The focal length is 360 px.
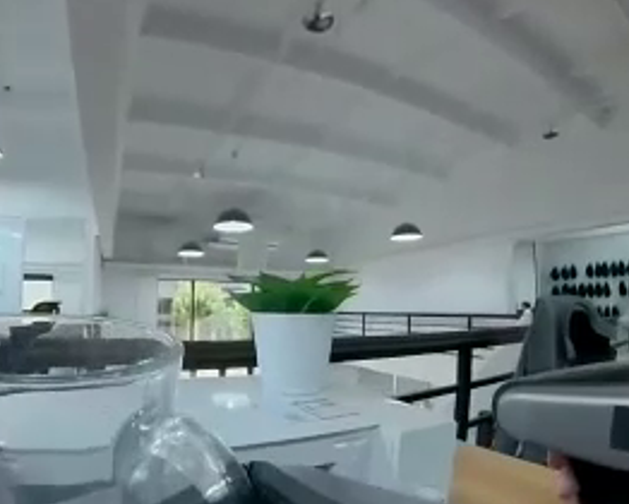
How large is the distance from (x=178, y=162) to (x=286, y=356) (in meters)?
6.030

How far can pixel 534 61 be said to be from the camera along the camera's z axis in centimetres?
395.9

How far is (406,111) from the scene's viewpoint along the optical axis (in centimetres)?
522.1

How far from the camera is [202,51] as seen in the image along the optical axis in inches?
143.00

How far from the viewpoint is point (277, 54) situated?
3.944m

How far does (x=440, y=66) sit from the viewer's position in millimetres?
4294

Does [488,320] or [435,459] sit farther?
[488,320]

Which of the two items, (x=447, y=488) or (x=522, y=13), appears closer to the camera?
(x=447, y=488)

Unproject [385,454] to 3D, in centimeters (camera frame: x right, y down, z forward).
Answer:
(7.3, 19.0, 31.6)

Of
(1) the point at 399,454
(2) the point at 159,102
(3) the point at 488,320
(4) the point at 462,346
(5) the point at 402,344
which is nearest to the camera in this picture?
(1) the point at 399,454

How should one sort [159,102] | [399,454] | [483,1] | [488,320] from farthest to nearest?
1. [488,320]
2. [159,102]
3. [483,1]
4. [399,454]

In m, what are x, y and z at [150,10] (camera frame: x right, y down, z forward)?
(-1.485, -2.391, 2.982)

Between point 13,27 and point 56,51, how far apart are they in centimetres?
57.5

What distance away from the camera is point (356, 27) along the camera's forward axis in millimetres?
3603

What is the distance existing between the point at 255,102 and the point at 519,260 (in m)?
6.215

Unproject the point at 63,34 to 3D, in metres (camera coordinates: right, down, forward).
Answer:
(-2.495, -2.373, 2.979)

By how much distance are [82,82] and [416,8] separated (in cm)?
321.7

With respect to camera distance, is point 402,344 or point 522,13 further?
point 522,13

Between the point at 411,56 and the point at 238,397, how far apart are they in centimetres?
464.6

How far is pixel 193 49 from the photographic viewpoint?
357.8 cm

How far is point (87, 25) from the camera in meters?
1.156

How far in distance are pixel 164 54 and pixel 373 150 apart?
11.630ft

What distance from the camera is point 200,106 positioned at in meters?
4.723
